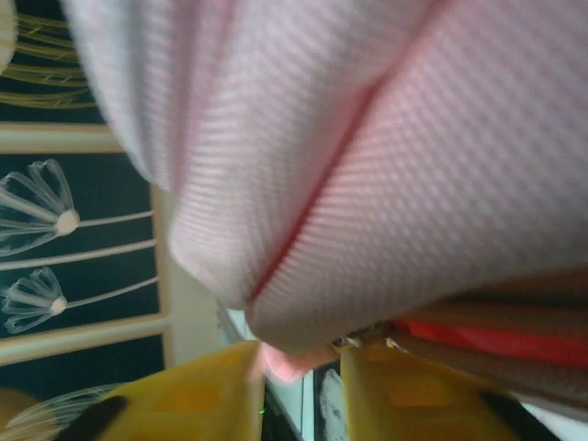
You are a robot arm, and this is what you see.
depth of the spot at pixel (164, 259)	67 centimeters.
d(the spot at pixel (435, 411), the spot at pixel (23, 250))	68 centimeters.
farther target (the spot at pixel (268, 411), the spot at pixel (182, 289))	The spot at pixel (182, 289).
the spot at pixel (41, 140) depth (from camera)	55 centimeters.
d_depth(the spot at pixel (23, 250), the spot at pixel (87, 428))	51 centimeters.
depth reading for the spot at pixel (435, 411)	6 centimeters.
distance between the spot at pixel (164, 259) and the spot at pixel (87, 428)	64 centimeters.
